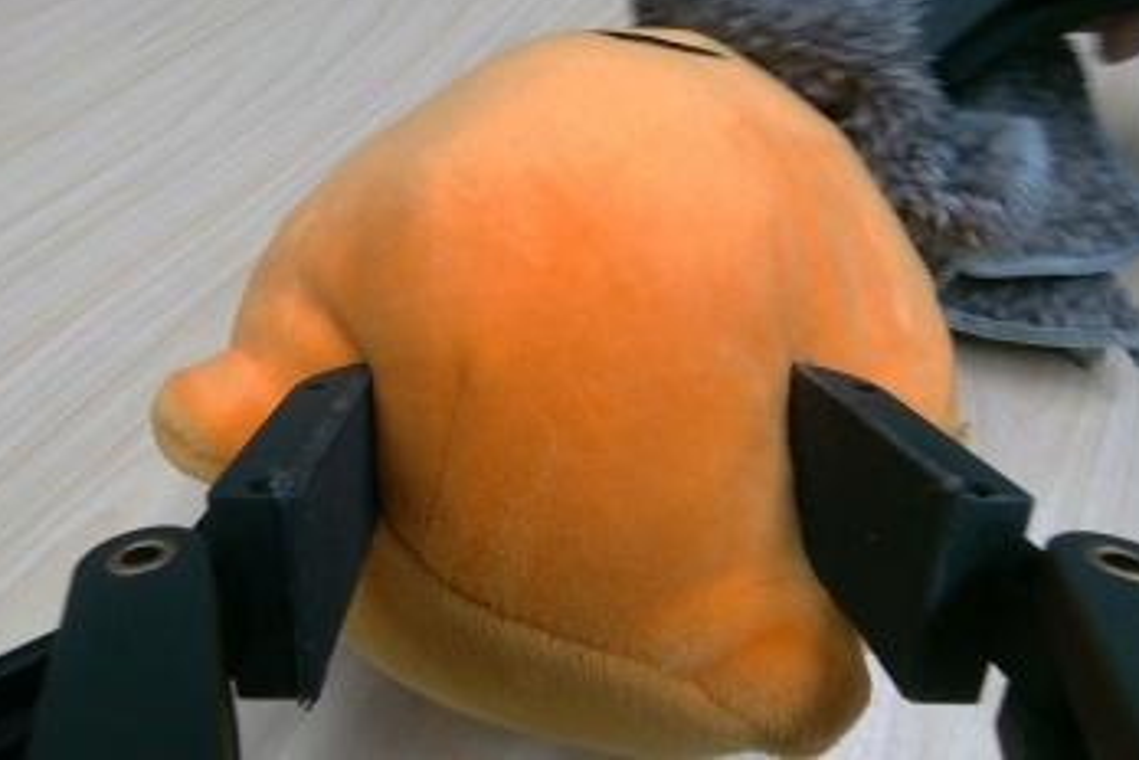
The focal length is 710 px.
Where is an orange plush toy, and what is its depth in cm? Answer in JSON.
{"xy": [594, 352], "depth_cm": 8.4}
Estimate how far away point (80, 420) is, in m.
0.19
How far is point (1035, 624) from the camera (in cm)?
6.3
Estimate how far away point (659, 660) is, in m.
0.08
